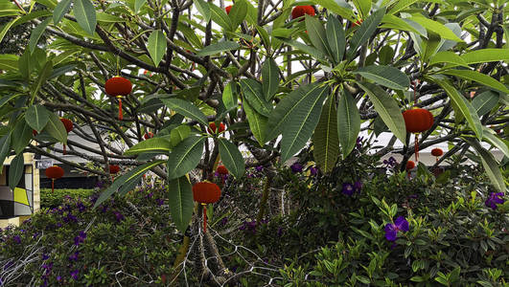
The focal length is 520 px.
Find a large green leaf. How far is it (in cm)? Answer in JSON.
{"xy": [327, 137], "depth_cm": 197.3}
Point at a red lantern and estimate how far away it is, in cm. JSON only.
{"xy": [417, 123], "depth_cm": 199.7}
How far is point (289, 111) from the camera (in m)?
1.880
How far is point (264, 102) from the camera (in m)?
2.043
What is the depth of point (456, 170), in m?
2.824
